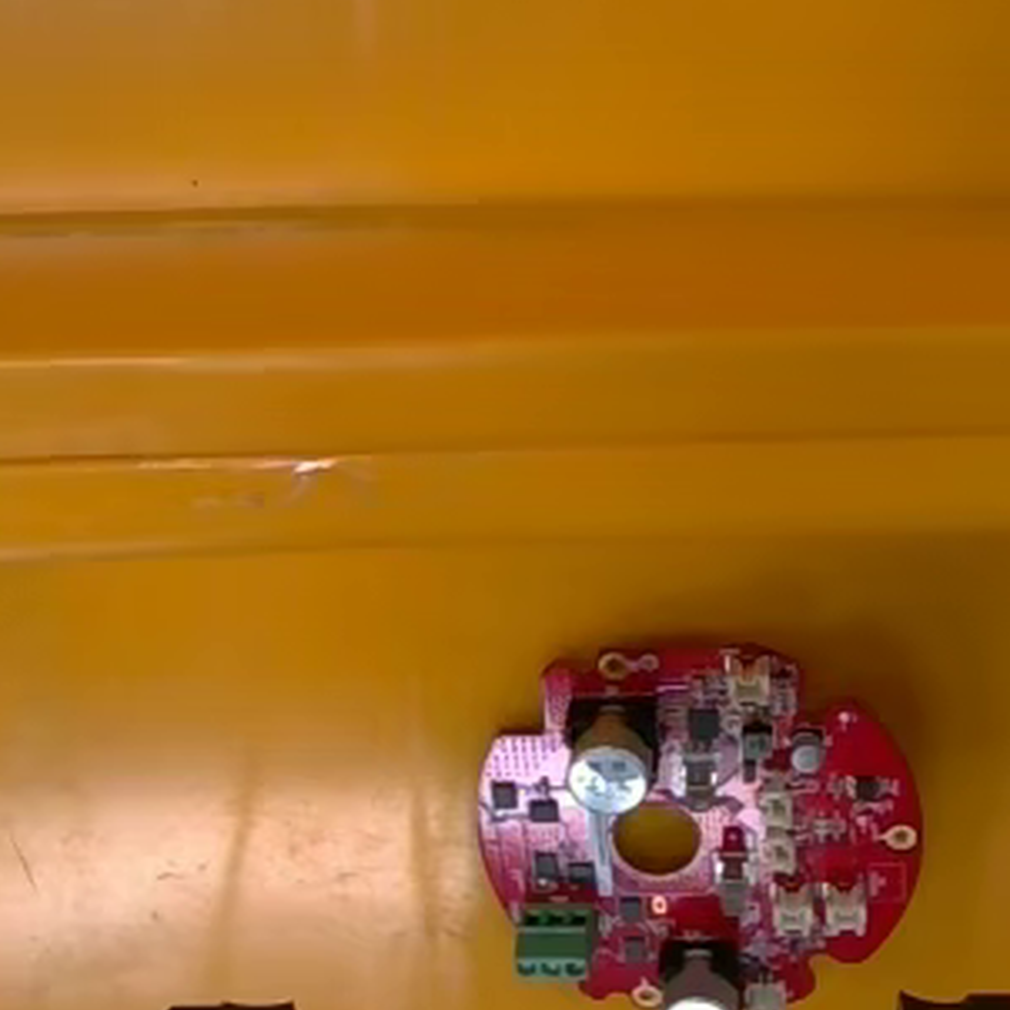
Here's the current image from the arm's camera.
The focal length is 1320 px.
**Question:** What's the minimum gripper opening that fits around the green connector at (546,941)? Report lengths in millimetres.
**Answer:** approx. 16 millimetres

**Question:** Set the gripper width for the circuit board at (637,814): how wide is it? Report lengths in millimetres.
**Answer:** approx. 90 millimetres

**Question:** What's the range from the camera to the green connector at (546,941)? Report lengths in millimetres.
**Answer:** approx. 271 millimetres

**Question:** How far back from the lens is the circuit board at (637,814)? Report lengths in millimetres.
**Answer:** approx. 272 millimetres

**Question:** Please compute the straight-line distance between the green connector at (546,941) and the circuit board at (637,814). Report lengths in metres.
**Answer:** approx. 0.032 metres

